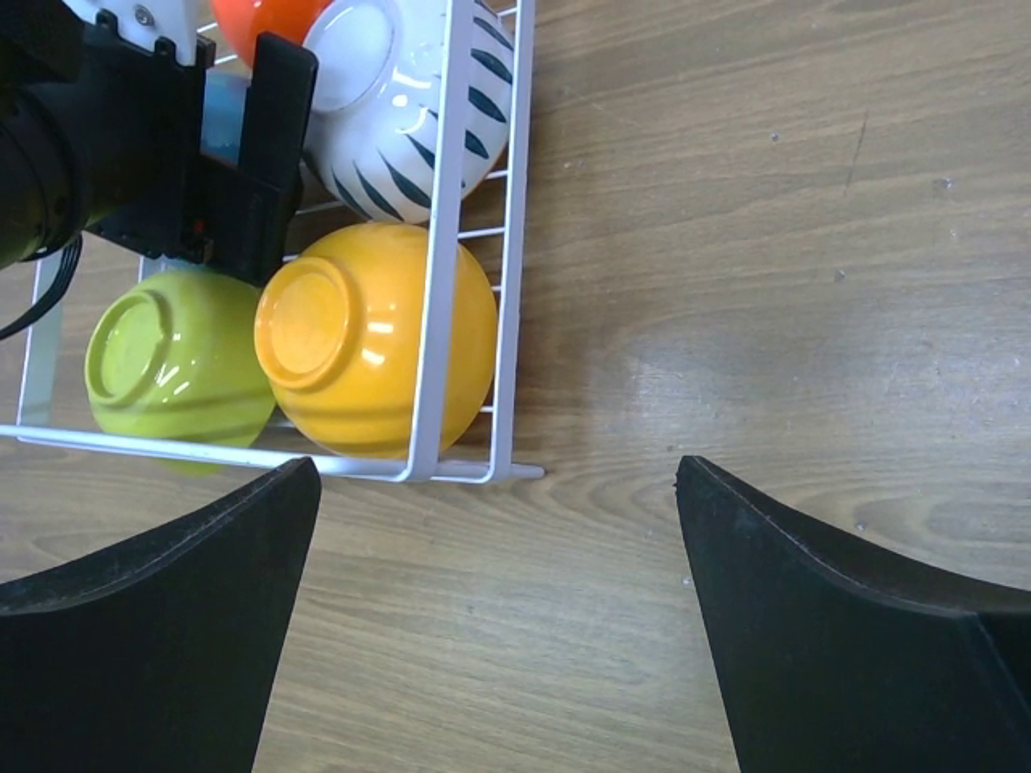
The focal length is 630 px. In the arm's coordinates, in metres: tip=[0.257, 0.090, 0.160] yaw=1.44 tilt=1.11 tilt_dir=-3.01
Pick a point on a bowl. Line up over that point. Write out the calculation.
Bowl: at (339, 326)
Spot straight below the gripper: (666, 484)
Offset right in the picture ≈ -0.092 m
Offset up in the picture ≈ 0.060 m
Picture right, in the arm's axes = (cos(yaw), sin(yaw)) = (cos(1.44), sin(1.44)) = (0.130, 0.991)
Picture up, in the arm's axes = (-sin(yaw), cos(yaw)) = (-0.991, 0.130)
Move = offset right * picture right + offset up * picture up = -0.092 * (0.130, 0.991) + 0.060 * (-0.991, 0.130) = (-0.071, -0.083) m
Goal = tip + move = (0.257, 0.090) + (-0.071, -0.083) = (0.186, 0.007) m
Length of the move = sqrt((-0.071)^2 + (-0.083)^2) = 0.109 m
Already lined up (within 0.02 m)? 0.109 >= 0.02, so no
